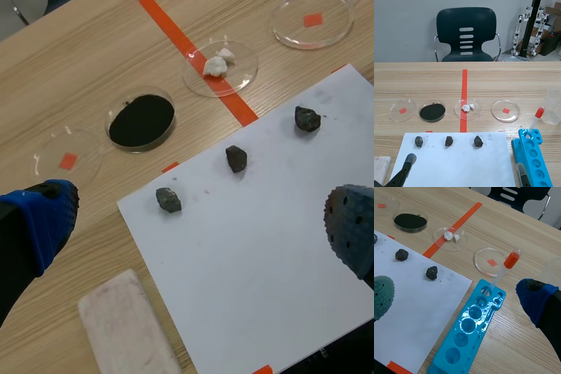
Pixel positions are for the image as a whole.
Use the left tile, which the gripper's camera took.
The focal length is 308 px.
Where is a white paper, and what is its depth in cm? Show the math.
Position in the image: (267, 256)
Endpoints: (239, 130), (353, 329)
Size in the image = sqrt((353 - 239)^2 + (329 - 130)^2) = 229 px
True size ≈ 21.3 cm
Depth = focal length * true size / size in the image = 308 * 21.3 / 229 = 28.6 cm
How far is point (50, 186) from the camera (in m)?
0.104
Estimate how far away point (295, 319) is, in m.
0.255
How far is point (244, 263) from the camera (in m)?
0.282
